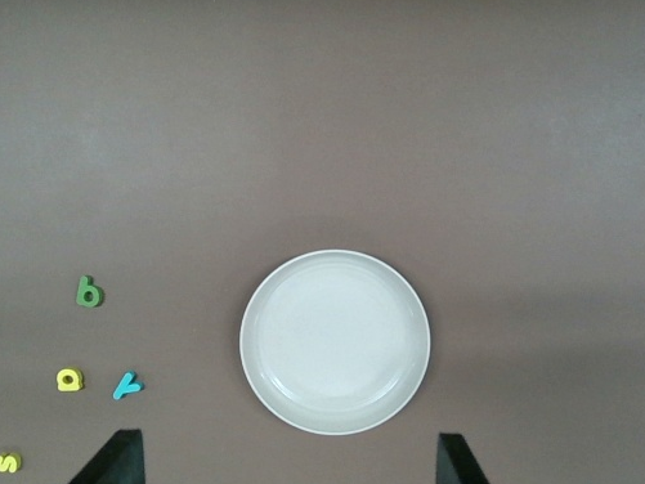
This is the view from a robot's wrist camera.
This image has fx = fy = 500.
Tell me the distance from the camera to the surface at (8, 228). 542 millimetres.
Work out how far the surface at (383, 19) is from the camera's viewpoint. 517 millimetres.
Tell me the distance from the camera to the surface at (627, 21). 510 millimetres.
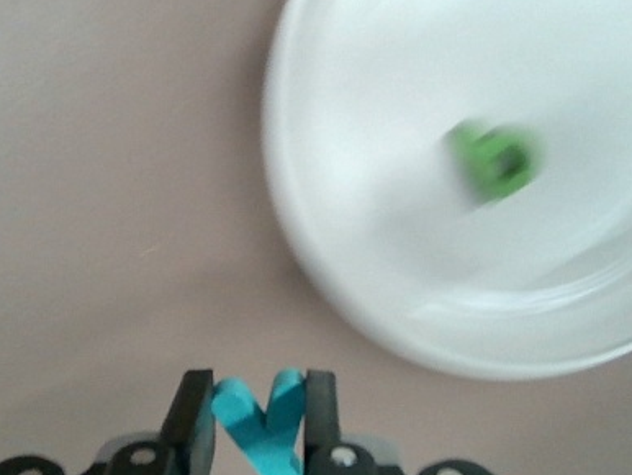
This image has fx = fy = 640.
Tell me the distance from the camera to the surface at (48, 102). 220 millimetres.
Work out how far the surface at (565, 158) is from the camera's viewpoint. 243 millimetres.
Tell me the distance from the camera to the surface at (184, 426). 135 millimetres.
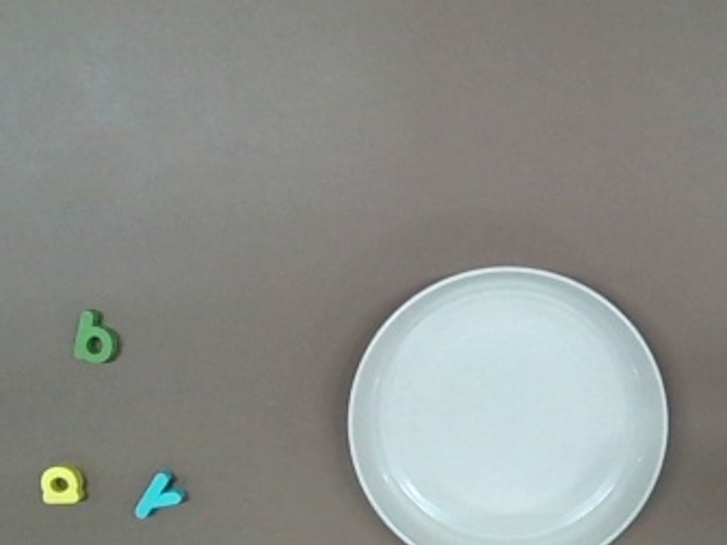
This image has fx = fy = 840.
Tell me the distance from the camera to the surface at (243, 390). 563 millimetres.
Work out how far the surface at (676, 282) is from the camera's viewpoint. 508 millimetres.
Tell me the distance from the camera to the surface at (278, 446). 563 millimetres.
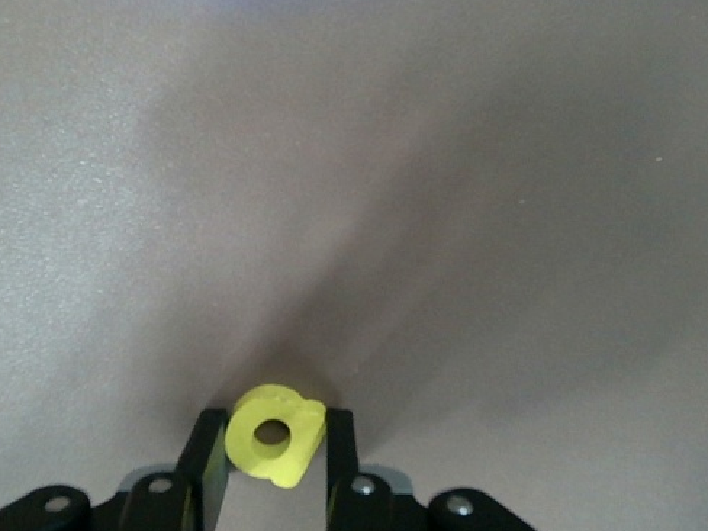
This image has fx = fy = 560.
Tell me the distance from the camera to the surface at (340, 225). 152 millimetres.
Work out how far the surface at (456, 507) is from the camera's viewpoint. 112 millimetres.
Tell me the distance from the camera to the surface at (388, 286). 157 millimetres.
